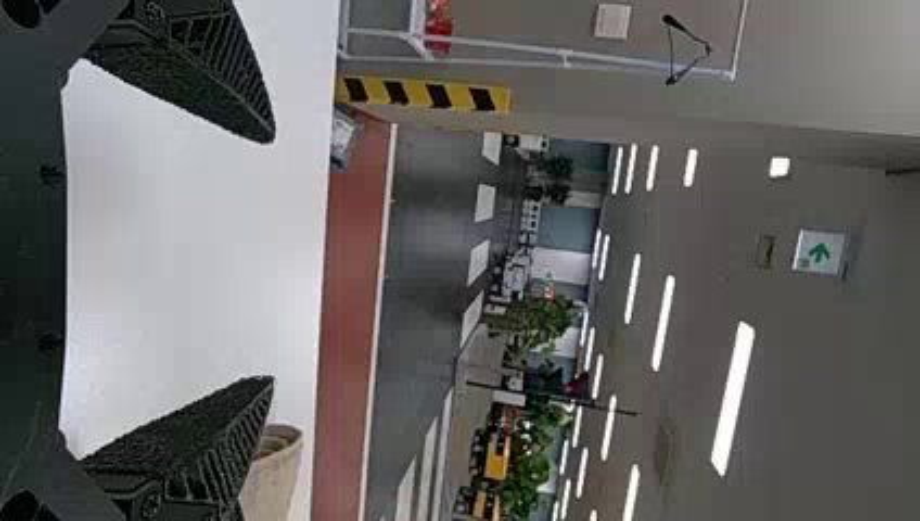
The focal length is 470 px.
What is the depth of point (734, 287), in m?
4.10
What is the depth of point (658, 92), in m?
1.80
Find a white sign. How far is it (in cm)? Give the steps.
Pixel: (823, 246)
Edge pixels: (798, 248), (842, 256)
Size in pixels = √((842 − 798)² + (256 − 248)²) = 45 px
Actual size ≈ 23.0 cm
Depth = focal length × actual size / size in pixels = 470 × 23.0 / 45 = 240.2 cm
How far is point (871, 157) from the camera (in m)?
2.08
